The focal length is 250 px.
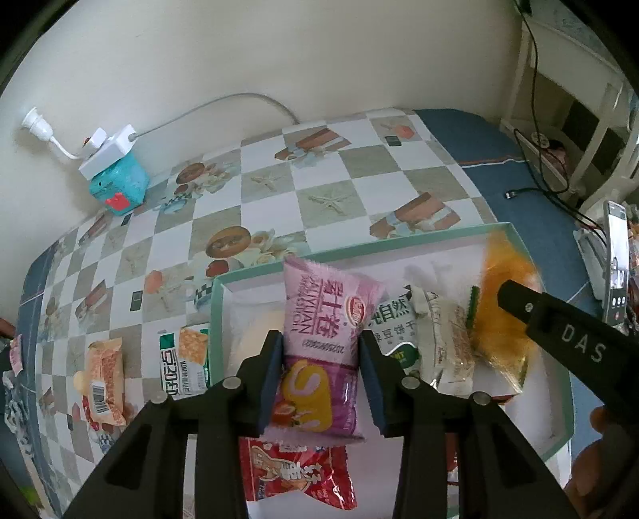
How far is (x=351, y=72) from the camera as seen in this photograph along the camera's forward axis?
0.922 feet

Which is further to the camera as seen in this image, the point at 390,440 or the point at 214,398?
the point at 390,440

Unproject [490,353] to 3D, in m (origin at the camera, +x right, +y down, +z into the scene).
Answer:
(0.116, 0.053, 0.130)

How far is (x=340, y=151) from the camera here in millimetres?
298

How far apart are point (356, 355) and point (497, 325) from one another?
101mm

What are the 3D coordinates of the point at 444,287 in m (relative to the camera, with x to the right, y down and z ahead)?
(0.113, 0.012, 0.200)

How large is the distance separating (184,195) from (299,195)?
0.175 metres

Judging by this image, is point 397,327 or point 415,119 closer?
point 397,327

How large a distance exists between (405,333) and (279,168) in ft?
0.820

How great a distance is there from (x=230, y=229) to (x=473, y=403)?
26.4 centimetres

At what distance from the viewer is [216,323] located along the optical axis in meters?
0.184

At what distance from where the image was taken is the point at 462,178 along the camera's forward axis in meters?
0.258

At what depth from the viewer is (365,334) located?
11.4cm

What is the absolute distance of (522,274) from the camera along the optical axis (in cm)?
12.2

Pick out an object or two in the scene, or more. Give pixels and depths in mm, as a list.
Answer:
- pale biscuit packet (447, 339): 137 mm
- pink snack packet (323, 339): 111 mm
- red packet (295, 475): 114 mm
- checkered tablecloth (279, 192): 275 mm
- shallow green-rimmed box (255, 274): 202 mm
- green-and-white packet (393, 331): 164 mm

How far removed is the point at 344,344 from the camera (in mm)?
112

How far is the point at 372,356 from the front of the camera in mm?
96

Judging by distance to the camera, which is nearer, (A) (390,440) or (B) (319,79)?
(A) (390,440)
